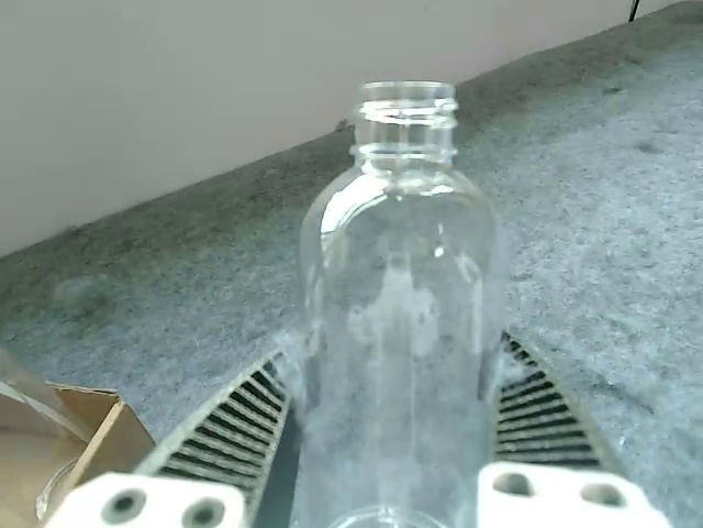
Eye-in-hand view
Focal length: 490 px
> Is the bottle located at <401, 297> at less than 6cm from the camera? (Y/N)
N.
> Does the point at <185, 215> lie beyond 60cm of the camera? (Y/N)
N.
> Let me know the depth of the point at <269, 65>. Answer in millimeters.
435mm.
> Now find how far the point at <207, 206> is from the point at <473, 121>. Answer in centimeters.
25.2cm.
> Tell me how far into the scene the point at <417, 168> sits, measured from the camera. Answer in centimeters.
9.8cm.
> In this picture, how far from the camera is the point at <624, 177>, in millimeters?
352mm.
